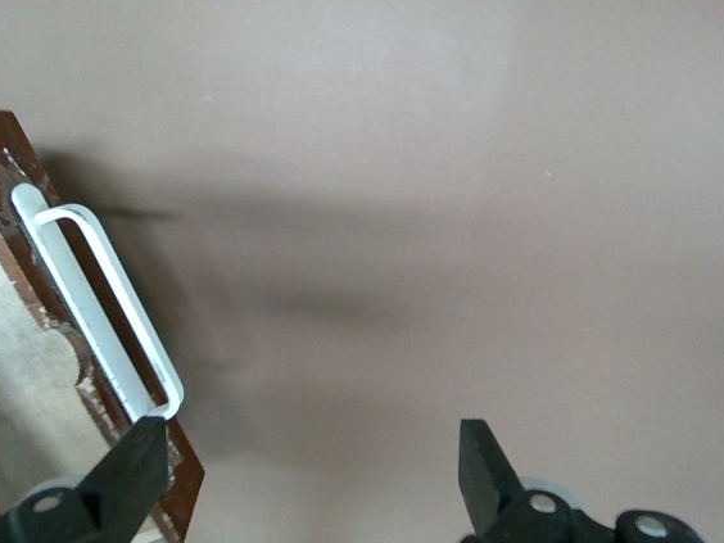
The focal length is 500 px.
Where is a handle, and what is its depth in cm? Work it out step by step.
Pixel: (98, 313)
Endpoints: (71, 314), (129, 282)
Apparent span = √((129 - 71)² + (314 - 282)²) = 66 px
Actual span ≈ 4.8 cm
Depth = focal length × actual span / apparent span = 500 × 4.8 / 66 = 36.4 cm
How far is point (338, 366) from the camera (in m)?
0.551
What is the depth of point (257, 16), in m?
0.452
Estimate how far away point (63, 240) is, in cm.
34.9
